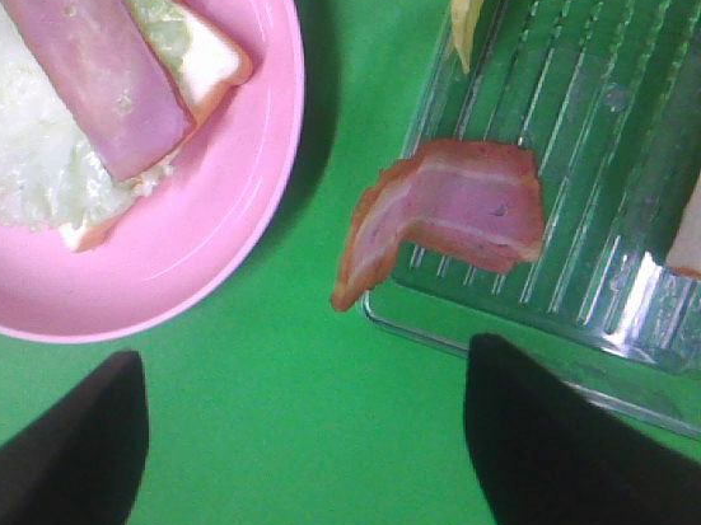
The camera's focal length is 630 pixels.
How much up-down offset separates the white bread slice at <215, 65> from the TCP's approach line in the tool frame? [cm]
Up by 4.1 cm
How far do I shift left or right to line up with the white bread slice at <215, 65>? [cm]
Left by 2.8 cm
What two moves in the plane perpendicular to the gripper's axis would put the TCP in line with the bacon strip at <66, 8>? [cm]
Left by 8.6 cm, up by 6.2 cm
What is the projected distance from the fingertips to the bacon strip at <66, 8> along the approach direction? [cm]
16.7 cm
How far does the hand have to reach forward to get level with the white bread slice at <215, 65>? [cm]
15.6 cm
